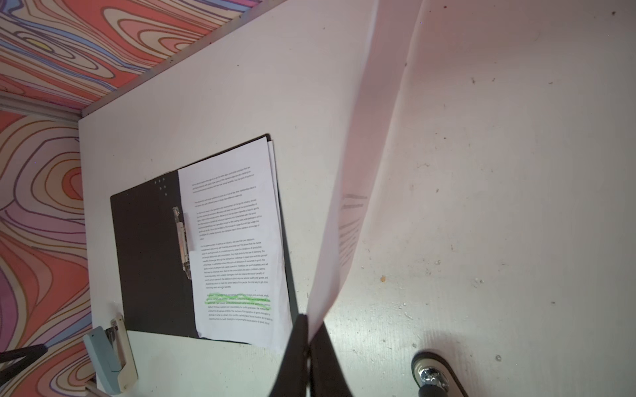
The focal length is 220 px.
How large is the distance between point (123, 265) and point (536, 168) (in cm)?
75.6

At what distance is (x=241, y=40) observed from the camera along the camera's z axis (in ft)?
1.209

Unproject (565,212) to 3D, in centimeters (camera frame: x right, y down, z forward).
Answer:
(23.7, 1.3, 20.3)

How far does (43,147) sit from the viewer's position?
0.608 m

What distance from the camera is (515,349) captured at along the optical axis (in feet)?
0.720

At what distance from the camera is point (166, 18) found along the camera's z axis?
1.282ft

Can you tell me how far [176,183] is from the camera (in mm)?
441

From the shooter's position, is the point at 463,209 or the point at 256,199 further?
the point at 256,199

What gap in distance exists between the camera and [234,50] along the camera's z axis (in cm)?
37.6

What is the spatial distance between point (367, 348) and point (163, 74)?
1.944 feet

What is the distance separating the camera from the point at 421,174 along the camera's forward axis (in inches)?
10.00

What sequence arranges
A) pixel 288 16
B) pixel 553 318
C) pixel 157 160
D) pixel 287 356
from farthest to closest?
pixel 157 160 > pixel 288 16 > pixel 553 318 > pixel 287 356

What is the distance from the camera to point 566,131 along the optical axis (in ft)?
0.663

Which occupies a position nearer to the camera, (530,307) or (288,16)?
(530,307)

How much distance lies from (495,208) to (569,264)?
0.071 metres

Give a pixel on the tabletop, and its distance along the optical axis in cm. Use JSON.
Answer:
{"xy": [516, 172], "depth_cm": 21.8}

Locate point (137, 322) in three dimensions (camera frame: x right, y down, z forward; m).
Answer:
(-0.388, 0.270, 0.510)

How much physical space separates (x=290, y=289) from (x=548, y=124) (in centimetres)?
34.0
